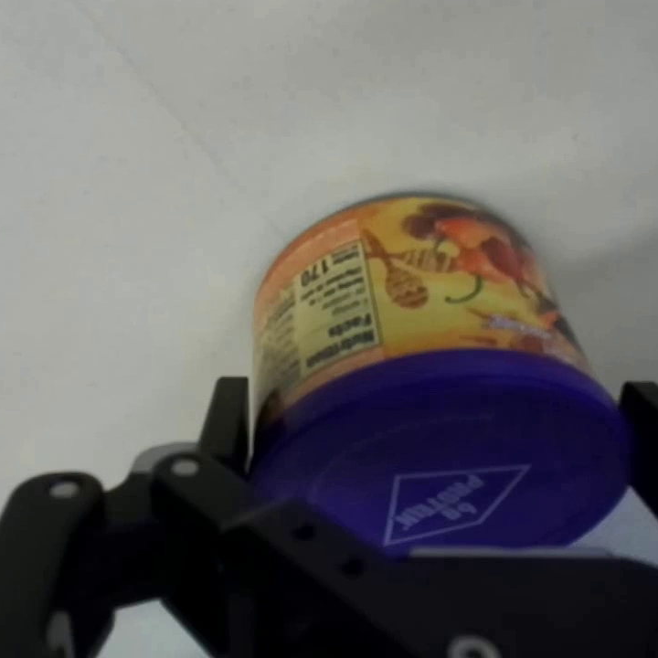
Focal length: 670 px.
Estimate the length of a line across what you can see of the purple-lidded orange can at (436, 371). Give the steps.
Real size: about 7.5 cm
Endpoints: (254, 371), (589, 371)
Size in the image = 589 - 254 = 335 px
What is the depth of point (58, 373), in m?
0.217
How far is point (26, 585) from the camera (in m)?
0.087
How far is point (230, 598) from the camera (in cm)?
9.7
